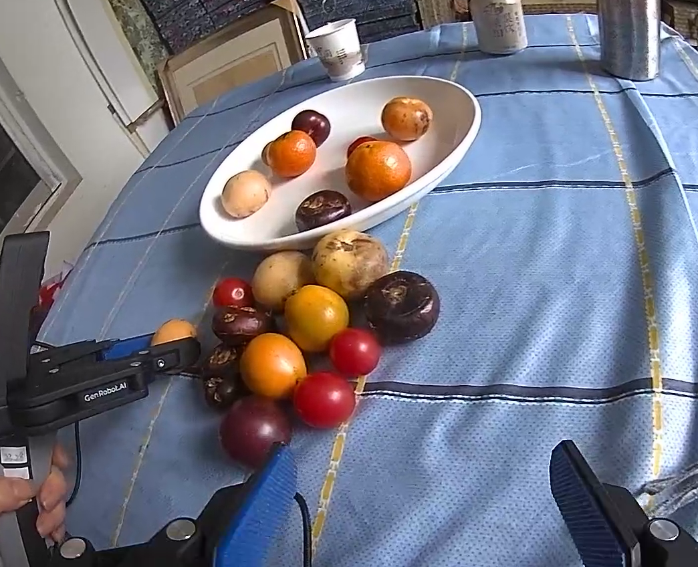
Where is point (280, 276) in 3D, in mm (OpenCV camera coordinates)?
(-44, -5, 262)

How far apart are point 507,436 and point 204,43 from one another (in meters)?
1.679

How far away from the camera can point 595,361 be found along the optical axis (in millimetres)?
174

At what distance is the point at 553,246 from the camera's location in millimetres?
229

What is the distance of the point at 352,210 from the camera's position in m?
0.311

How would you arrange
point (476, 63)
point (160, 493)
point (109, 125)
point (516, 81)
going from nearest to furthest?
1. point (160, 493)
2. point (516, 81)
3. point (476, 63)
4. point (109, 125)

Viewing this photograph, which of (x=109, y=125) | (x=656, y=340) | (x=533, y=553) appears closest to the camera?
(x=533, y=553)

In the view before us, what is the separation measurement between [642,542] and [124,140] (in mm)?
1773

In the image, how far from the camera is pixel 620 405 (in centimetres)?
15.2

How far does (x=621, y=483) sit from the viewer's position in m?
0.128

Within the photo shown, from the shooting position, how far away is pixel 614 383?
16.1 cm

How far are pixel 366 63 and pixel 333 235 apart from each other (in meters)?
0.444

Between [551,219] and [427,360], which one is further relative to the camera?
[551,219]

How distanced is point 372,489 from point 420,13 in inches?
56.91

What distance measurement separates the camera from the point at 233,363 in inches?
9.43

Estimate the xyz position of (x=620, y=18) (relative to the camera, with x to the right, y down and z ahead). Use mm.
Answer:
(259, -295, 295)

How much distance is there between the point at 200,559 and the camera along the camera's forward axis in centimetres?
6.8

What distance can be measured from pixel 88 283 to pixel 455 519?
1.665ft

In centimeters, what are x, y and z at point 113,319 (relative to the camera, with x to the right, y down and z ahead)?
(-24.9, 2.9, 38.1)

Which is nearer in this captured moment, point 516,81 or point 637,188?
point 637,188

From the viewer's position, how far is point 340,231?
0.252 metres

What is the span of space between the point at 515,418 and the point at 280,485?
12.1 centimetres

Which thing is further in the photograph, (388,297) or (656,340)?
(388,297)
